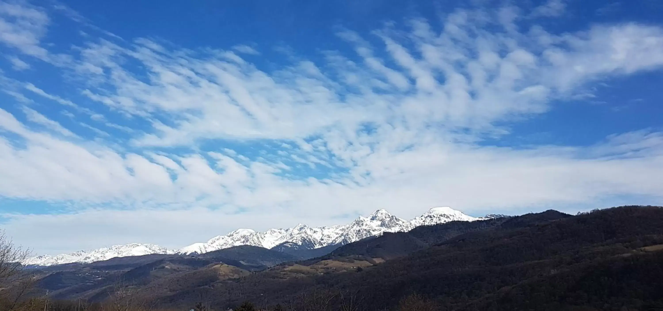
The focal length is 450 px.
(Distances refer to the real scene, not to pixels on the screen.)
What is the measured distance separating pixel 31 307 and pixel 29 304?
2.96 feet

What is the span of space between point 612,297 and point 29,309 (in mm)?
84673

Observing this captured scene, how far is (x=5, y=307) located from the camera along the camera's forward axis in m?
44.0

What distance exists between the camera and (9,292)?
42.1m

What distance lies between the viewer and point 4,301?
4366 cm

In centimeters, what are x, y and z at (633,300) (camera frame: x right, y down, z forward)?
(4866, 2331, 7225)

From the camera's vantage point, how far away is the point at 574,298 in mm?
79250

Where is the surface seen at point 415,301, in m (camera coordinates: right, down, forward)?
(14.28, 24.73, 76.06)

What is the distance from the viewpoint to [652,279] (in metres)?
78.6

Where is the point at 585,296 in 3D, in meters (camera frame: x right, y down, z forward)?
(44.63, 24.79, 78.75)

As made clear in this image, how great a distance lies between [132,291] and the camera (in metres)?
58.3

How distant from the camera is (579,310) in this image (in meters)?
72.2

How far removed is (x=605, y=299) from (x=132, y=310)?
74.8 meters

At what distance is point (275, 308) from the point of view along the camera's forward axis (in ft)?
151

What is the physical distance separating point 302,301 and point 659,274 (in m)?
63.4

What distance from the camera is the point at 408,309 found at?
69375mm

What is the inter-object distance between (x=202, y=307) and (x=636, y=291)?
2801 inches
